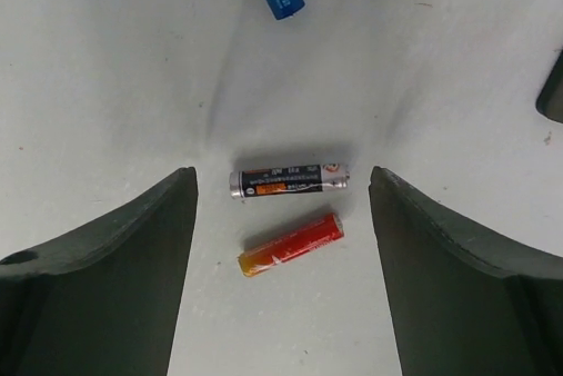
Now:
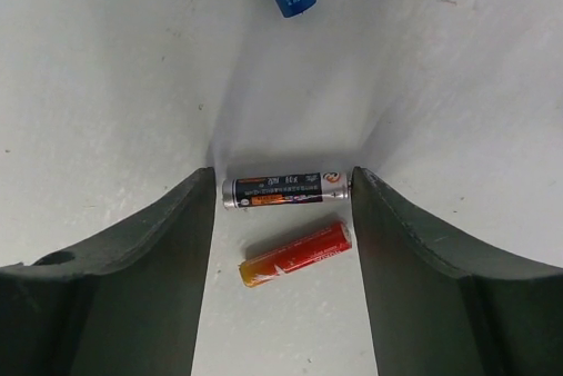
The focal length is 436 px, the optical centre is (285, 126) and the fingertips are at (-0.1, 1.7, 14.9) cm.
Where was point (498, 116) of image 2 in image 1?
[474, 109]
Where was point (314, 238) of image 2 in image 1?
[309, 228]
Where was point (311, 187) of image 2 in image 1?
[312, 176]
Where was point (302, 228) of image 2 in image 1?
[297, 219]
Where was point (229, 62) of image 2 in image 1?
[226, 62]
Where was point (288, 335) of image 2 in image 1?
[285, 326]
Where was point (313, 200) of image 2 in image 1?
[312, 190]
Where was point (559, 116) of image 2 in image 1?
[530, 109]
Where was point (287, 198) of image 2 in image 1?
[289, 187]
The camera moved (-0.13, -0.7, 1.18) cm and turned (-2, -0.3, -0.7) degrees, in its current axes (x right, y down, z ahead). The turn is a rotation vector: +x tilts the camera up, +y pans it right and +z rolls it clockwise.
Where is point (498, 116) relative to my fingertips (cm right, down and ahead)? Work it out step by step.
Same point in image 1: (474, 109)
Lens distortion: small
With the camera's turn undone = (474, 109) rotated by (2, 0.3, 0.7) degrees = (477, 96)
Parallax in x = 477 - 498 = -21 px
Pixels from centre = 477 - 285 = 192 px
Depth = (focal length * move right - pixels from centre * move ahead) / parallax = (436 * (-0.13) - 192 * 1.18) / (-21) = (-56.68 - 226.56) / (-21) = -283.24 / (-21) = 13.5 cm
Right of the camera = (x - centre x) * depth / focal length = (498 - 285) * 13.5 / 436 = 6.6 cm
Down from the camera = (y - centre y) * depth / focal length = (116 - 126) * 13.5 / 436 = -0.3 cm
Offset = (right, down, depth) - fingertips = (6.6, -0.3, 13.5) - (-0.1, 1.7, 14.9) = (6.7, -2.0, -1.4) cm
Between the fingers? no
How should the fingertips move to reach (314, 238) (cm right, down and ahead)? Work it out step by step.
Same point in image 1: (309, 228)
Lens distortion: small
With the camera's turn undone = (309, 228) rotated by (2, 0.3, 0.7) degrees = (310, 212)
Parallax in y = 212 - 238 = -26 px
Pixels from centre = 212 - 126 = 86 px
Depth = (focal length * move down - pixels from centre * move ahead) / parallax = (436 * (-0.7) - 86 * 1.18) / (-26) = (-305.2 - 101.48) / (-26) = -406.68 / (-26) = 15.6 cm
Right of the camera = (x - centre x) * depth / focal length = (314 - 285) * 15.6 / 436 = 1.0 cm
Down from the camera = (y - centre y) * depth / focal length = (238 - 126) * 15.6 / 436 = 4.0 cm
Offset = (right, down, depth) - fingertips = (1.0, 4.0, 15.6) - (-0.1, 1.7, 14.9) = (1.1, 2.3, 0.7) cm
Between the fingers? no
